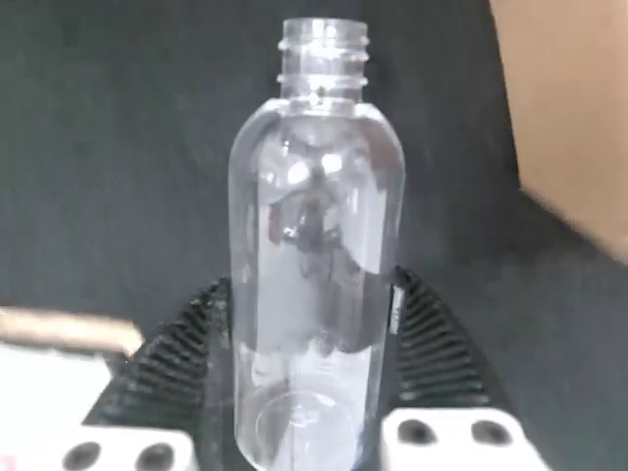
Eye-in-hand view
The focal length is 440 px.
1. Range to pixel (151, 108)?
127 millimeters
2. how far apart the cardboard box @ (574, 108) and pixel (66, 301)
160 millimeters
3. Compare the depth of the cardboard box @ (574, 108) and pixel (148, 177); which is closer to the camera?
The cardboard box @ (574, 108)
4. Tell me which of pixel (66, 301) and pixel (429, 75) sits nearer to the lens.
Pixel (429, 75)
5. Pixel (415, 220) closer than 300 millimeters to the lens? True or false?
True
